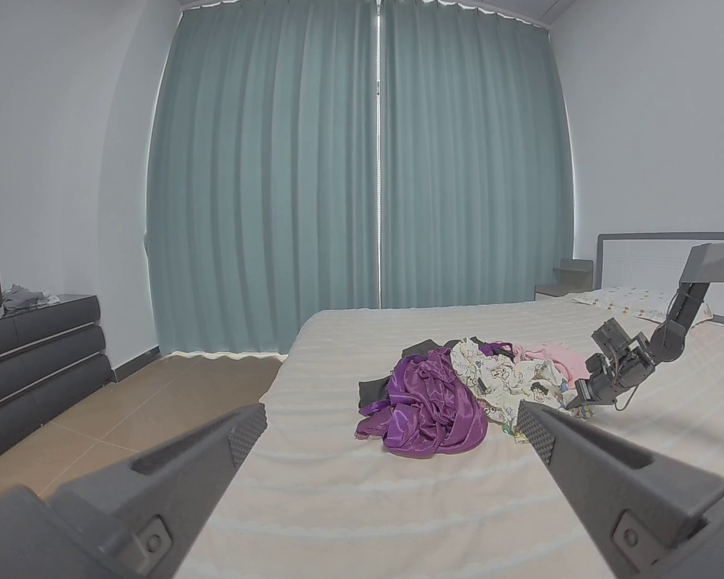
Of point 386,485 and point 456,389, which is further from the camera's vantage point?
point 456,389

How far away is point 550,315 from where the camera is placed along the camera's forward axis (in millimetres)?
1160

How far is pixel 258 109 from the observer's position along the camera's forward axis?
1.57 meters

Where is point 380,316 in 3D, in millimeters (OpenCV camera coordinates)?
(91, 136, 1344)

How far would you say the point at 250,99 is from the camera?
5.111ft

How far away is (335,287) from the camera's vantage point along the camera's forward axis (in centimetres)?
177.2

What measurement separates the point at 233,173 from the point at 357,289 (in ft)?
3.80

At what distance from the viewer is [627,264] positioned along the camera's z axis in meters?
1.24

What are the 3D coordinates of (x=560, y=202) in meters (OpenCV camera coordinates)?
(1.589, -0.695, 1.746)

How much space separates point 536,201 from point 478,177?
0.53 meters

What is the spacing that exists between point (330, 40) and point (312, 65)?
25.8cm

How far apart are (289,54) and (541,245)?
239.7 centimetres

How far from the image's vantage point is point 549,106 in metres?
1.60

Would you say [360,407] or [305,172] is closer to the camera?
[360,407]

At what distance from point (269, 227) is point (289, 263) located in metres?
0.27

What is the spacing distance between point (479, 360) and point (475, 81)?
2084 millimetres

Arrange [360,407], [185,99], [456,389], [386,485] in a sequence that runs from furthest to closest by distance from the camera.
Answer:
[185,99]
[360,407]
[456,389]
[386,485]

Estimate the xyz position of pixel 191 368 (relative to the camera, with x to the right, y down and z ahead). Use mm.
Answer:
(-1208, 559, 1705)

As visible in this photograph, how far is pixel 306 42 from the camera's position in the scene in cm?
149.3

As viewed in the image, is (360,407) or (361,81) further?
(361,81)

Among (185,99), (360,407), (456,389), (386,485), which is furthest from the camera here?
(185,99)

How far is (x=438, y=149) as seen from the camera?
5.433 ft

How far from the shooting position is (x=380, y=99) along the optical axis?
1.58 meters
